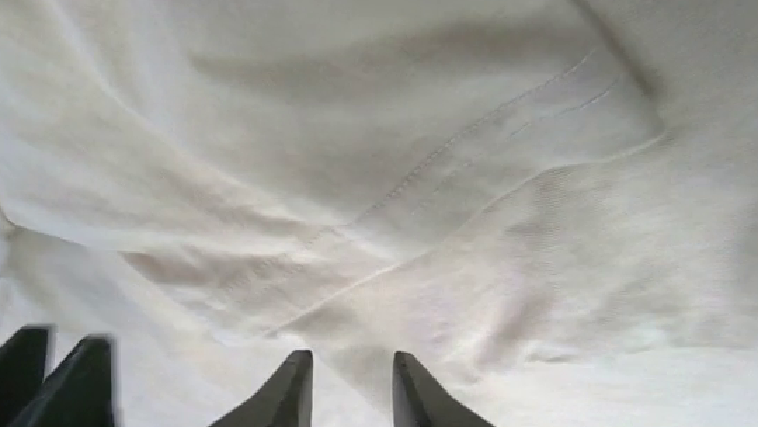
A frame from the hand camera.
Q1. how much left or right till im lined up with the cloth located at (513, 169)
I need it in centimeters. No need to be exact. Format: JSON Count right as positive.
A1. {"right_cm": 4}

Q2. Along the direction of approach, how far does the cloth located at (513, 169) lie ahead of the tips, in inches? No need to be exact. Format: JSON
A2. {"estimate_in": 1}

